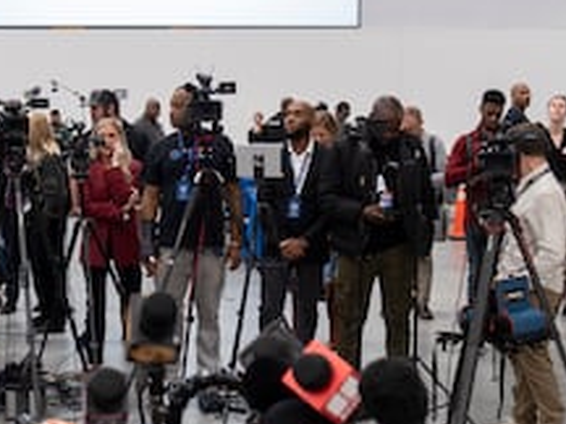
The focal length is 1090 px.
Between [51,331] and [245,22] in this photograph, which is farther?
[245,22]

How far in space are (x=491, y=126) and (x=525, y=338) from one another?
2942mm

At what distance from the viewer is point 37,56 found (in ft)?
43.0

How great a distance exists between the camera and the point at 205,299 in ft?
19.2

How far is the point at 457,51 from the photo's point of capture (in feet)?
45.9

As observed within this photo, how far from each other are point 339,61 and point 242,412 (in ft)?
35.5

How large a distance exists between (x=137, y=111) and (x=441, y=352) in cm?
729

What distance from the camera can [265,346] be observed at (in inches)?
82.7

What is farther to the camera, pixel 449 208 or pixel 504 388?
pixel 449 208

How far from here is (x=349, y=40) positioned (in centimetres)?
1368

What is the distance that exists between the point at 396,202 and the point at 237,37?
791 cm

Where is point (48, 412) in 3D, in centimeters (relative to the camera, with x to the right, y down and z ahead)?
(-121, 104, 553)

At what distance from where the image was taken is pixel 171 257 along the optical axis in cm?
574

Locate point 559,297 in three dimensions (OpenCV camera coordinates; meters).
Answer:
(1.27, 0.40, 5.24)

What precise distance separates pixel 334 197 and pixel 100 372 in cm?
371

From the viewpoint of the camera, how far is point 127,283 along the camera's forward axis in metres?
6.51

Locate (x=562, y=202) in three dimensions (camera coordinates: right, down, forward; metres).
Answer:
(1.23, -0.04, 5.03)

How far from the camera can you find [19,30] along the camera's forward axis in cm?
1307

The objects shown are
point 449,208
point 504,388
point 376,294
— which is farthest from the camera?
point 449,208

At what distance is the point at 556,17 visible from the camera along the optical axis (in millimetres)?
14263

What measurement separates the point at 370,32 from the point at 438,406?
8713 mm

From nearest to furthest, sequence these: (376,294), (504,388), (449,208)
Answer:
1. (504,388)
2. (376,294)
3. (449,208)
